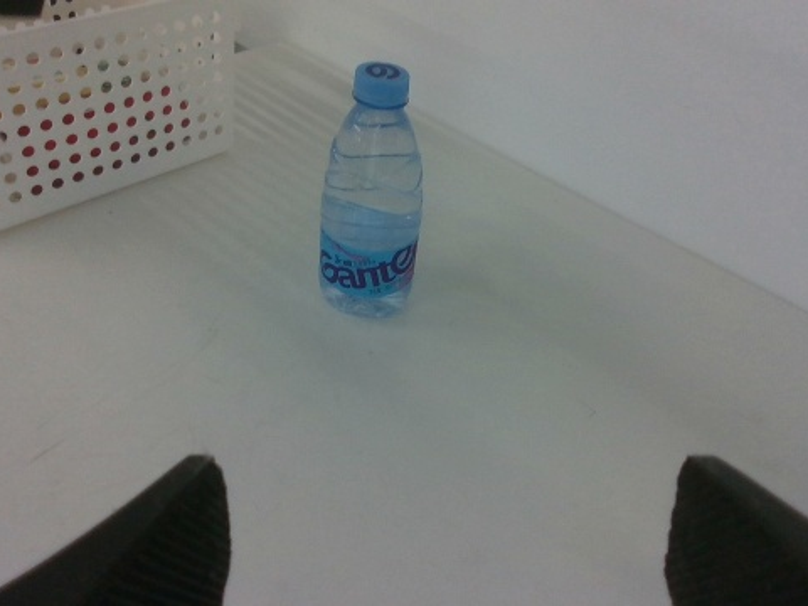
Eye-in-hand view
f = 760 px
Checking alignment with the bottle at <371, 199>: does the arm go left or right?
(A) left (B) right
A
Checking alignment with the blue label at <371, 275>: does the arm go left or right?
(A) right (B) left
B
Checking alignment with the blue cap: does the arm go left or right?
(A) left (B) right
A
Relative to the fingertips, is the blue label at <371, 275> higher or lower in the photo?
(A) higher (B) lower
A
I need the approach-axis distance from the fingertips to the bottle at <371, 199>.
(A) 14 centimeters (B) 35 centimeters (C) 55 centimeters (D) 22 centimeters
B
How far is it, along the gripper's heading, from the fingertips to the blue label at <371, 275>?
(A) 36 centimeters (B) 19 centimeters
A
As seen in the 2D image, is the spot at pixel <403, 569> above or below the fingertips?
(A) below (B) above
A
